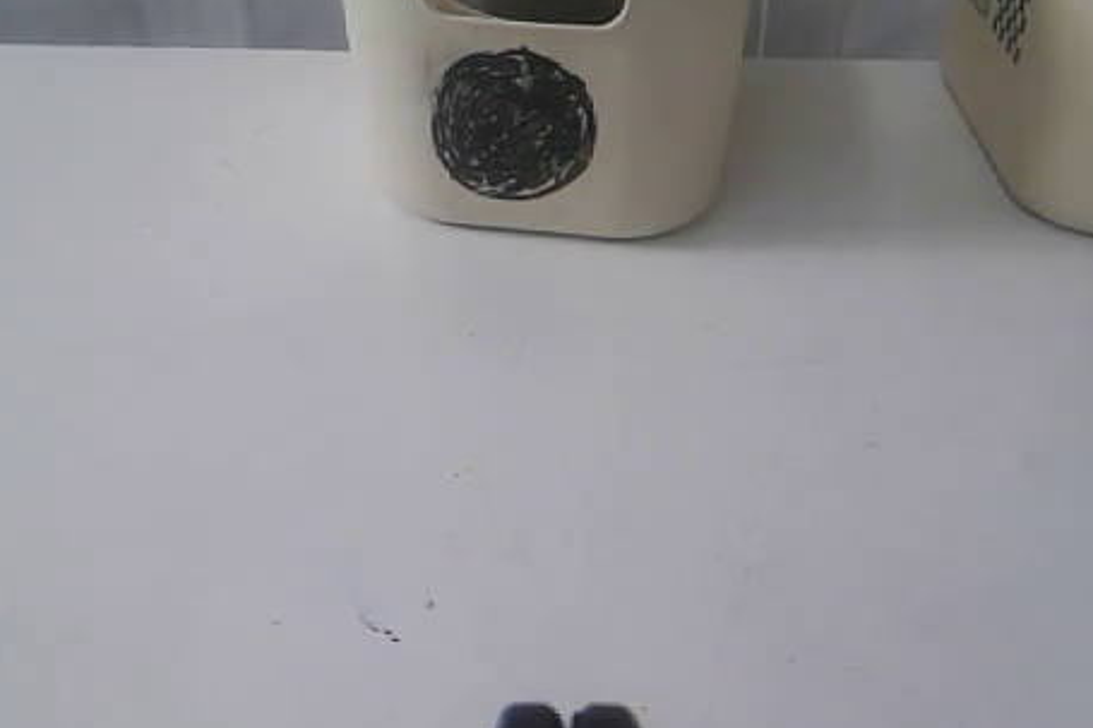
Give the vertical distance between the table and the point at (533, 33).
The point at (533, 33) is 9.4 centimeters above the table.
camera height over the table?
The lens's height over the table is 23.9 centimeters.
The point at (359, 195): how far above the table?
Relative to the table, the height of the point at (359, 195) is 0.0 centimeters.
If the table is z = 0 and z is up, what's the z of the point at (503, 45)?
Relative to the table, the height of the point at (503, 45) is 8.9 centimeters.
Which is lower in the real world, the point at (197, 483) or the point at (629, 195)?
The one that's lower is the point at (197, 483).
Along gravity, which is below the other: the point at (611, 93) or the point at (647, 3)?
Of the point at (611, 93) and the point at (647, 3), the point at (611, 93) is lower.
